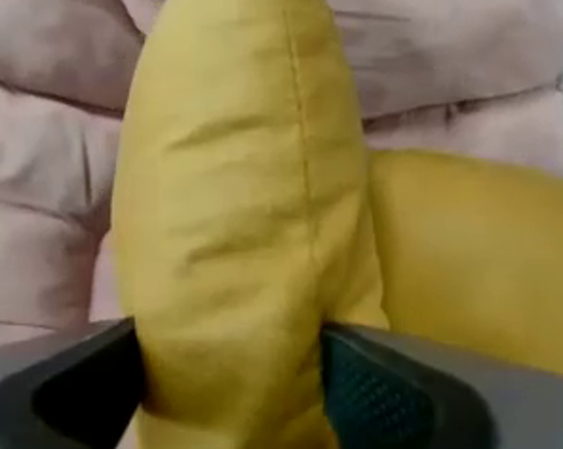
Now determine: pixel [75, 303] or pixel [417, 16], which is farther from the camera? Answer in a sentence.
Between pixel [75, 303] and pixel [417, 16], the greater distance from the camera belongs to pixel [75, 303].
Now determine: pixel [438, 23] or pixel [61, 339], which is farther from the camera? Answer in a sentence.
Between pixel [438, 23] and pixel [61, 339], the greater distance from the camera belongs to pixel [438, 23].
What is the distance between the camera and pixel [52, 297]? Answer in millimeters. Answer in a sentence.
Pixel [52, 297] is at a depth of 210 millimeters.
distance from camera to pixel [21, 158]? Answer in millimeters. Answer in a sentence.
The z-distance from the camera to pixel [21, 158] is 188 millimeters.
What's the distance to pixel [4, 320] from the camera position? Answer in millimeters. Answer in a sentence.
From where the picture was taken, pixel [4, 320] is about 179 millimeters away.
